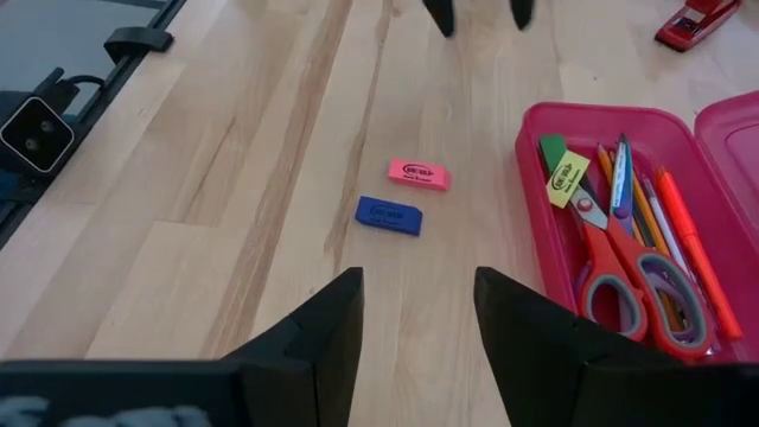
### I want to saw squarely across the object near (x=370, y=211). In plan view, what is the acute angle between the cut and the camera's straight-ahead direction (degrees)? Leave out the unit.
13

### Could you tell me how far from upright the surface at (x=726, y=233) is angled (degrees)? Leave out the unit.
18

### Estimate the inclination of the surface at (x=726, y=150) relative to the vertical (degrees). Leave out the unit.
79

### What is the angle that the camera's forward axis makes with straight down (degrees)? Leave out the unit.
32

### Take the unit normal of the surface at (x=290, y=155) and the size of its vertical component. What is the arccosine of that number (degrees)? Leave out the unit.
0

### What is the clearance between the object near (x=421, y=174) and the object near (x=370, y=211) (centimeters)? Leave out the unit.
2.3

